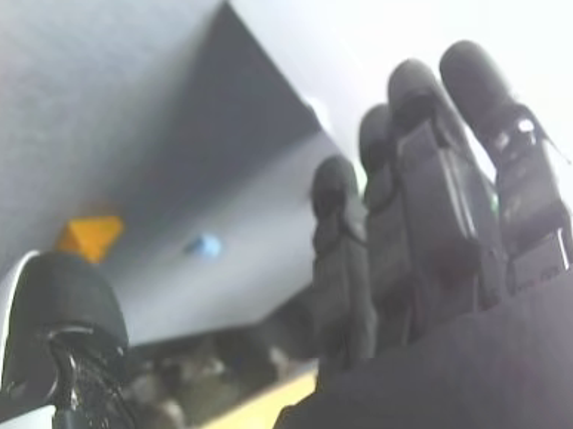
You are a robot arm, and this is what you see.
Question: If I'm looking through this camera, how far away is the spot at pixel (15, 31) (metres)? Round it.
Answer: 0.20

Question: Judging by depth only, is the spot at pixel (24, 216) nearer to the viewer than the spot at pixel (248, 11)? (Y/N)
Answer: N

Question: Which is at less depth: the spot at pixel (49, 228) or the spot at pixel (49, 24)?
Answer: spot at pixel (49, 24)

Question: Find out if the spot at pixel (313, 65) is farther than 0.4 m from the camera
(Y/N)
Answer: N

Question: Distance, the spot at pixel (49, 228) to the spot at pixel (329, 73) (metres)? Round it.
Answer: 0.20

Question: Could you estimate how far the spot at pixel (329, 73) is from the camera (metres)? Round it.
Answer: 0.21

